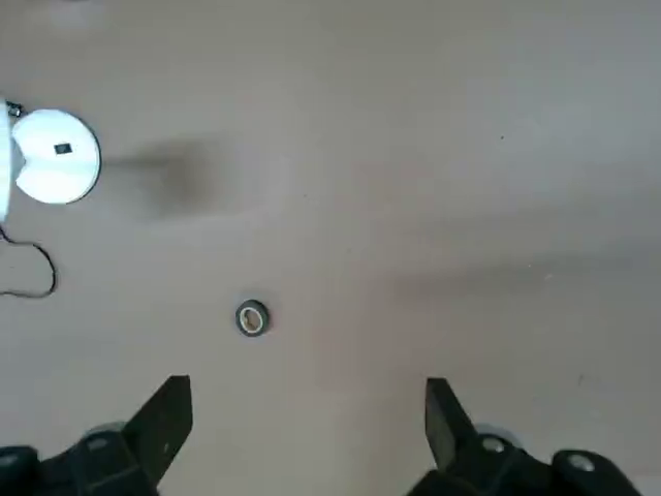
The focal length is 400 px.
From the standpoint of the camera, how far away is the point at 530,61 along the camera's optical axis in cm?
56.7

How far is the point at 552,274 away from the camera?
23.85 inches

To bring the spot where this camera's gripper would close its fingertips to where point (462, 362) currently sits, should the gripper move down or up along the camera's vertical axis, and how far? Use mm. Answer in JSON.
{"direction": "down", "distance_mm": 120}

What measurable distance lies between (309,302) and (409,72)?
0.37m

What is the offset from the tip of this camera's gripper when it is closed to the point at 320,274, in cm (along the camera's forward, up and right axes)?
(46.2, 1.9, -1.0)

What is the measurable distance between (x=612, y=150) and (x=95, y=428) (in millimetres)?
923

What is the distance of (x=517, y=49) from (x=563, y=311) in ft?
1.29

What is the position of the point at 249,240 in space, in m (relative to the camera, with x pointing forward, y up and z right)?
(0.615, 0.021, -0.127)

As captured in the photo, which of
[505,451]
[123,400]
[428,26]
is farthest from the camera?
[123,400]

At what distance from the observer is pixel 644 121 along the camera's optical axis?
573mm

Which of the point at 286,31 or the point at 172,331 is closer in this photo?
the point at 286,31

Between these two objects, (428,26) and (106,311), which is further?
(106,311)

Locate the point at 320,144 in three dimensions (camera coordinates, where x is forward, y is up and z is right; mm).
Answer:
(592, 162, -17)

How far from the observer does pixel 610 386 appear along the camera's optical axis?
0.62 meters

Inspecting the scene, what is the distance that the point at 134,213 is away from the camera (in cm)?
61.6

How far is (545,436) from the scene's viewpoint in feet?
2.10

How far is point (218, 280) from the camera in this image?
625 mm

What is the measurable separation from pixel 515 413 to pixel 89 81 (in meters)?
0.83

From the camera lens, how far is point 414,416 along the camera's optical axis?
0.64 meters

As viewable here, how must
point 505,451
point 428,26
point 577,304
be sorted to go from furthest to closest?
point 577,304 > point 428,26 > point 505,451

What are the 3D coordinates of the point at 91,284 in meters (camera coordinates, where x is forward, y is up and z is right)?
(0.633, -0.049, -0.383)

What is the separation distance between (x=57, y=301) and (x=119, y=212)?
181 mm

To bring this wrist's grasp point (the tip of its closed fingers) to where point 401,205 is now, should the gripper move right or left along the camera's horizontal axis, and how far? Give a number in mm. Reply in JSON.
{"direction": "right", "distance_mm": 111}

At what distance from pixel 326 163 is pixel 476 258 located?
0.878 feet

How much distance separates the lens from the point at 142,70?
587 millimetres

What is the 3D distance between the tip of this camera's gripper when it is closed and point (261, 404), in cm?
53.9

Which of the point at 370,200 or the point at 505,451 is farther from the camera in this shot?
the point at 370,200
